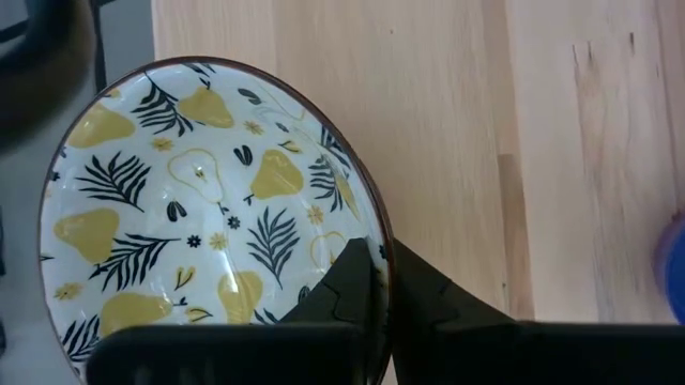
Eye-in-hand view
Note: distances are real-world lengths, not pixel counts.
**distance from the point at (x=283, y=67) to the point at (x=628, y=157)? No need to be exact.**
approx. 26 cm

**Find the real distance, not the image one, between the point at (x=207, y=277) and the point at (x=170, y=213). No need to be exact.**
approx. 3 cm

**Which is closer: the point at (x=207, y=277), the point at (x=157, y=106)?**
the point at (x=157, y=106)

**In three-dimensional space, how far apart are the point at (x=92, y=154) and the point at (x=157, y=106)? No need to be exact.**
approx. 3 cm

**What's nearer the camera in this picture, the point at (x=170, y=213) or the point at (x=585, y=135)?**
the point at (x=170, y=213)

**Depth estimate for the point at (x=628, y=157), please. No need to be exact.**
approx. 26 cm

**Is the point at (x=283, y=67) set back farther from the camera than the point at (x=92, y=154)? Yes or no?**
yes

